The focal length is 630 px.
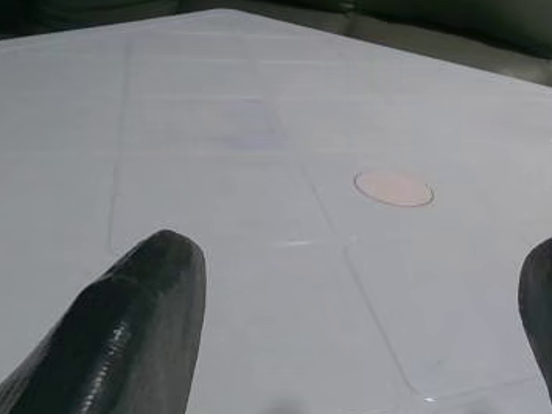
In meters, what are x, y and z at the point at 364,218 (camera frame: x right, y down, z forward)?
(0.049, 0.007, 0.345)

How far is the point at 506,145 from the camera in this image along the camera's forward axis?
491mm

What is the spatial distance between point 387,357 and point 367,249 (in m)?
0.08

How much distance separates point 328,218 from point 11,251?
155 millimetres

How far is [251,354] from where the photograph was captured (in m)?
0.23

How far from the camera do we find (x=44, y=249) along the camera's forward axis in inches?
10.94

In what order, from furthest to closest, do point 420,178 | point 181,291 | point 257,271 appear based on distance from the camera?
point 420,178
point 257,271
point 181,291

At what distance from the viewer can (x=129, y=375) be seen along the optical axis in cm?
6.5

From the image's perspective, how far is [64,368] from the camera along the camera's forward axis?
0.06m

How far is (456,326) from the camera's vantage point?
26.1 cm

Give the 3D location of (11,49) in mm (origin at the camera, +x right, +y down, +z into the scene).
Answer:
(-223, -133, 555)

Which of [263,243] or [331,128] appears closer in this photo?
[263,243]

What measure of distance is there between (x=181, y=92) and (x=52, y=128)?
0.13 m

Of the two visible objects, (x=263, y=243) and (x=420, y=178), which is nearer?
(x=263, y=243)

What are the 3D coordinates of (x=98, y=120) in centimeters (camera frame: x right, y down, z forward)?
(-11.6, -5.6, 42.7)

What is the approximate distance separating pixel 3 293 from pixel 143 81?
30.3 cm

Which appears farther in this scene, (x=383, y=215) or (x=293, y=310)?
(x=383, y=215)

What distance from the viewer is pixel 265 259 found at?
0.960 feet

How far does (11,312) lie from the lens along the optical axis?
23.7 centimetres

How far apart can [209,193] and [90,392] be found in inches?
11.36

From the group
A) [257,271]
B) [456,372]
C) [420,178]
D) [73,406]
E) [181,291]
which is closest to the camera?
[73,406]

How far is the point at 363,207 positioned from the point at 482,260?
0.243 feet

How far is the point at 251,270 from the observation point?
283 mm
